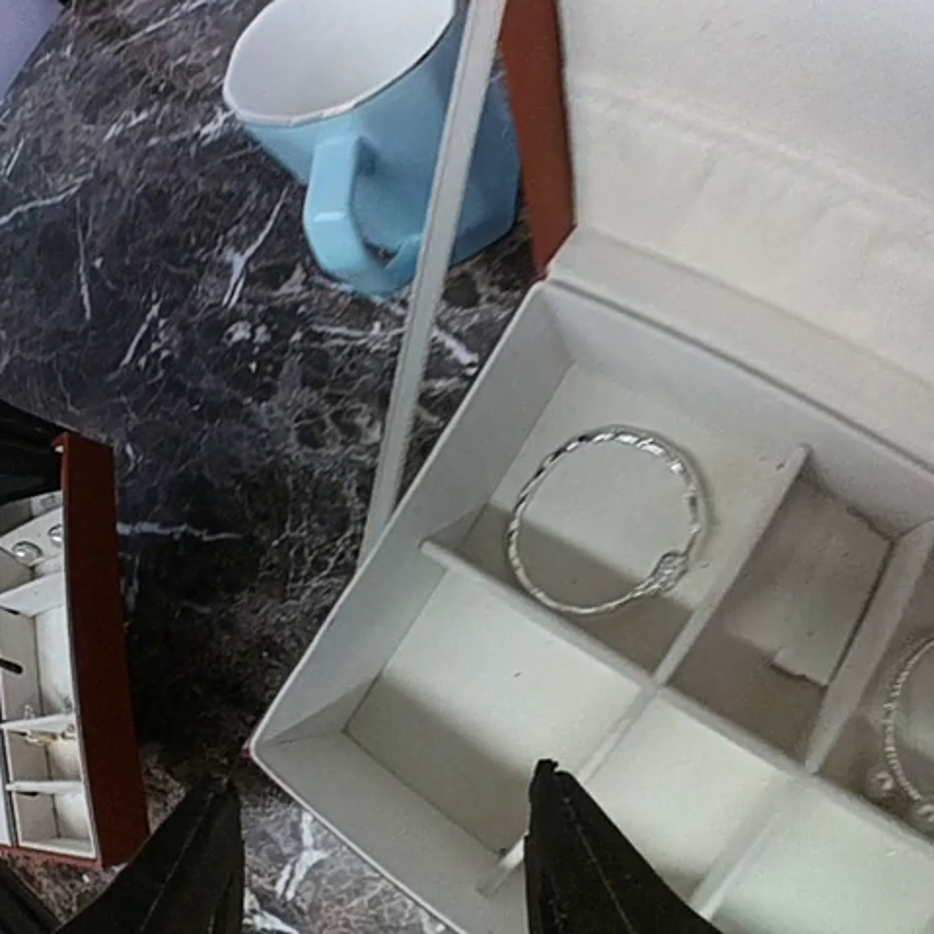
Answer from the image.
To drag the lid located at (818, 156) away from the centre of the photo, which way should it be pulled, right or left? Right
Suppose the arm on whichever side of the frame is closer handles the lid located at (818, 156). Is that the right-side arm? Yes
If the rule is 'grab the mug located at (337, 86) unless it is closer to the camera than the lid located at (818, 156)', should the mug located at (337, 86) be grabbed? Yes
